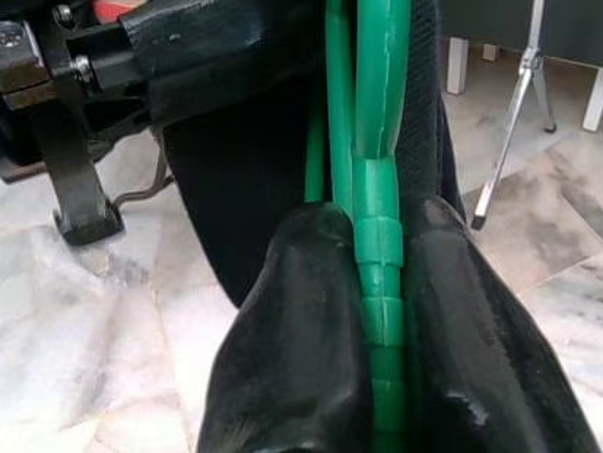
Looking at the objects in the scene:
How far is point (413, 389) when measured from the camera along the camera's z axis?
0.207 feet

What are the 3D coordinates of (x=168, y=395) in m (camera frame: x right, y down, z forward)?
(-0.236, 0.300, 1.042)

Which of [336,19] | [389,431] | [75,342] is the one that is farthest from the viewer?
[75,342]

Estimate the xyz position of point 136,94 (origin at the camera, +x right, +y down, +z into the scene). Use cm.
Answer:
(-2.7, -2.2, 9.9)

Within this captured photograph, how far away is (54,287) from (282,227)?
1.326 meters

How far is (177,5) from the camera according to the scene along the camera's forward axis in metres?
0.102

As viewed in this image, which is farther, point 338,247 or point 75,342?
point 75,342

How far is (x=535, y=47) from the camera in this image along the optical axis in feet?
3.915

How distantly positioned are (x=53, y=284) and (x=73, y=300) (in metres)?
0.079

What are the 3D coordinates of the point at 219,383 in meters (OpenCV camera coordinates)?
(-0.009, 0.017, 0.065)

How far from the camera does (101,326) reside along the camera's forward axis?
1185 mm

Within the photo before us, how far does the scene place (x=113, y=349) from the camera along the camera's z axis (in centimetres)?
113.5

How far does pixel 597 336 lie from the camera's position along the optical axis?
1.030m

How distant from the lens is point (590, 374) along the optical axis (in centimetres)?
97.5

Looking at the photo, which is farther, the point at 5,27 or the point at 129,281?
the point at 129,281

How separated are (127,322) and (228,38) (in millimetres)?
1155

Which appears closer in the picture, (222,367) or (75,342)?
(222,367)

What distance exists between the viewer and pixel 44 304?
49.24 inches

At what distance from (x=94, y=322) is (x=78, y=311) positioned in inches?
2.17

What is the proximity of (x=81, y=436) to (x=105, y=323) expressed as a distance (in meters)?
0.250

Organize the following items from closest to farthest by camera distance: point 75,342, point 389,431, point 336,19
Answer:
point 389,431 → point 336,19 → point 75,342

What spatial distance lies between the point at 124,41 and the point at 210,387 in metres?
0.058

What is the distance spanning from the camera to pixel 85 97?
0.326 feet
